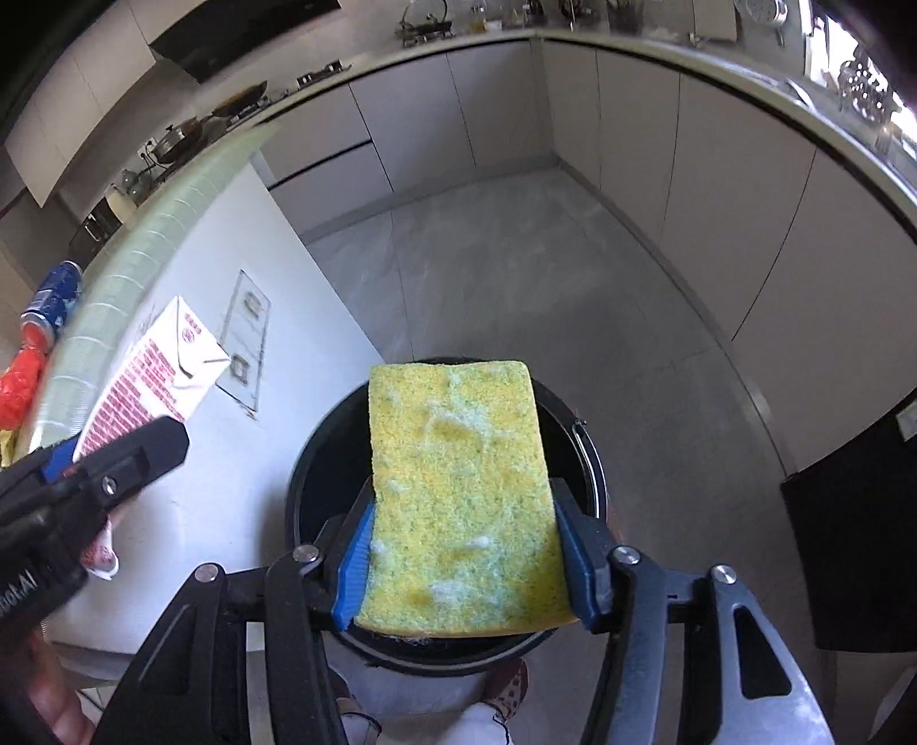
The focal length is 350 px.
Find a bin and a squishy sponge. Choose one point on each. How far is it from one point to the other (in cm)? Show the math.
Bin: pixel (590, 459), depth ≈ 22.0 cm
Squishy sponge: pixel (459, 487), depth ≈ 10.4 cm
Gap across the image ≈ 8.7 cm
Depth gap = 22.0 - 10.4 = 11.6 cm
Straight-line distance = √(gap across the image² + depth gap²) = √(8.7² + 11.6²) = 14.5 cm
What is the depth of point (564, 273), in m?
1.168
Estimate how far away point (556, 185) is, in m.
1.444
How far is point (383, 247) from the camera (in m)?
1.469
